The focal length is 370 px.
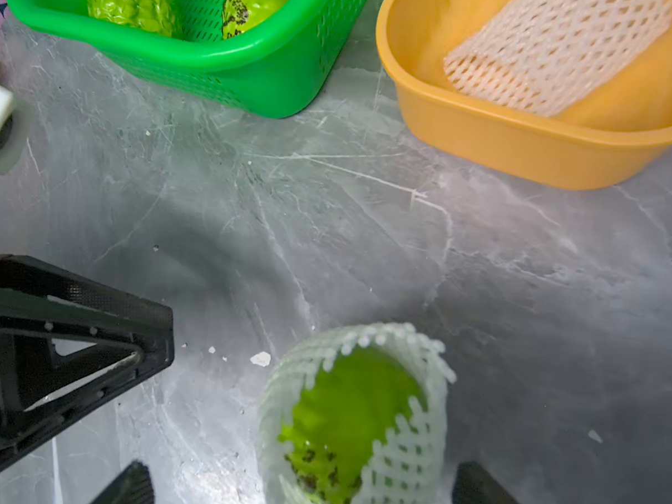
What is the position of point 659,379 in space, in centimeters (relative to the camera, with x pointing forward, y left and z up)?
(19.5, -15.1, -5.7)

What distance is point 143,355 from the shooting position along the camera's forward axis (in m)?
0.150

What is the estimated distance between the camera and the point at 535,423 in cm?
19.7

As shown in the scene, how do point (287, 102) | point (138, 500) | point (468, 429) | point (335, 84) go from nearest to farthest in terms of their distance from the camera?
point (138, 500) → point (468, 429) → point (287, 102) → point (335, 84)

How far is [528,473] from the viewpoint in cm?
19.0

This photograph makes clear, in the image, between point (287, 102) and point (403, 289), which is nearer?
point (403, 289)

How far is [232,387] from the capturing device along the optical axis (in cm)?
22.8

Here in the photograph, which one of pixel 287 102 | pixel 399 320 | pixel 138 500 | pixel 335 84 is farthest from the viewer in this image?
pixel 335 84

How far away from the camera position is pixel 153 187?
0.956 ft

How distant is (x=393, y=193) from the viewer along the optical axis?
0.251 meters

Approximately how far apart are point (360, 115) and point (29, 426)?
0.248 meters

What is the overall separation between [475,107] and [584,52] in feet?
0.260

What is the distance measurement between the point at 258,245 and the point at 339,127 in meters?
0.097

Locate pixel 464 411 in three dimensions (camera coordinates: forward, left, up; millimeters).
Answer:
(203, -66, -79)

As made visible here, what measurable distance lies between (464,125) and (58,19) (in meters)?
0.256

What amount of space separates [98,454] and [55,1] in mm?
310

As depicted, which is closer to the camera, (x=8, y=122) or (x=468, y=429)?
(x=8, y=122)

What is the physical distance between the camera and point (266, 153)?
10.99 inches

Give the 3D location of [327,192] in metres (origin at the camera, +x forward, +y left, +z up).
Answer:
(0.259, 0.007, 0.038)

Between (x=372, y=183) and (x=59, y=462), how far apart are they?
27.9cm

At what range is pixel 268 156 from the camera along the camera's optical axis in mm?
278

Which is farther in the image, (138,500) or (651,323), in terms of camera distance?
(651,323)

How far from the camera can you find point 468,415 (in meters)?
0.203
